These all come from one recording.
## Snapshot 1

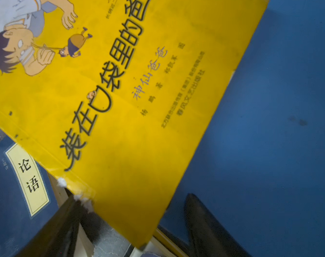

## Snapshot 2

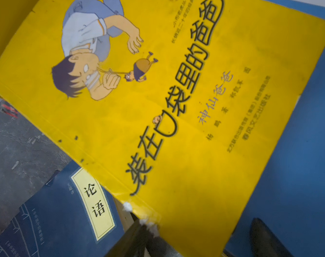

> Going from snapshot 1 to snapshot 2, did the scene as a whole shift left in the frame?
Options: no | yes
no
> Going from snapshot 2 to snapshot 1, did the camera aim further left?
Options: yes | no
no
